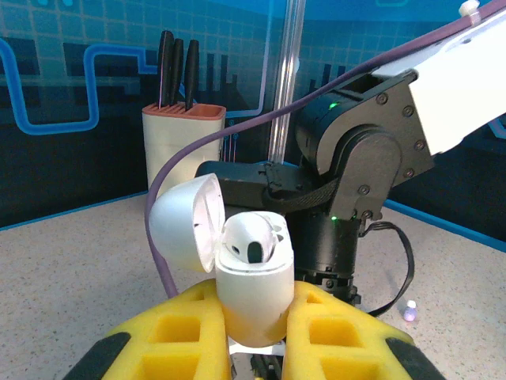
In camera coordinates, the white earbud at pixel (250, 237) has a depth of 7.2 centimeters.
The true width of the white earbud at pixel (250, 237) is 1.4 centimeters.
